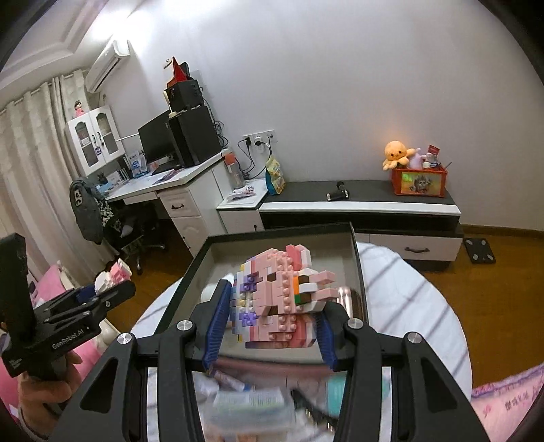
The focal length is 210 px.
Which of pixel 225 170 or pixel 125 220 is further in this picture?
pixel 125 220

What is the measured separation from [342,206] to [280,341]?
1.045 meters

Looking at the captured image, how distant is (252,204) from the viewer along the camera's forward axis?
1254mm

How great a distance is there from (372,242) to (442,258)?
47.7 centimetres

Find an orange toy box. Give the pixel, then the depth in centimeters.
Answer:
(420, 182), 89.9 centimeters

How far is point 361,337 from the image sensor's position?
6.7 cm

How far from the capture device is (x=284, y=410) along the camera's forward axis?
0.157 meters

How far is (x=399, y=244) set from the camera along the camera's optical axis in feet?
3.249

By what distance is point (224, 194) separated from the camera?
4.686 ft

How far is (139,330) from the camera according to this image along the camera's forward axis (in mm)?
315

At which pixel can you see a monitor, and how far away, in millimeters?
[156,139], 1446 millimeters

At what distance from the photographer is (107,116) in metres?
1.600

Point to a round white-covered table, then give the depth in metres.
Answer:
[415,306], 0.230 metres

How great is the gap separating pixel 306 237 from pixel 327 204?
0.788m

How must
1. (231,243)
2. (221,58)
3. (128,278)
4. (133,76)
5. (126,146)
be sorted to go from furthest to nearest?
(126,146) > (133,76) > (221,58) > (231,243) > (128,278)

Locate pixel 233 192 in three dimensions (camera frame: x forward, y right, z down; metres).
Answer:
(1.446, -0.245, -0.284)

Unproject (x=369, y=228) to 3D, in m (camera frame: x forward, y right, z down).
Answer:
(1.031, 0.541, -0.025)

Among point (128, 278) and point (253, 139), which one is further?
point (253, 139)

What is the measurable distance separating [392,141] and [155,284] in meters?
1.978

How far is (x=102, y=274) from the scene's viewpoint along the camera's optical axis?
0.173m

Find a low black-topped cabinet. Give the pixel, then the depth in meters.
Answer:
(360, 201), 1.040 meters
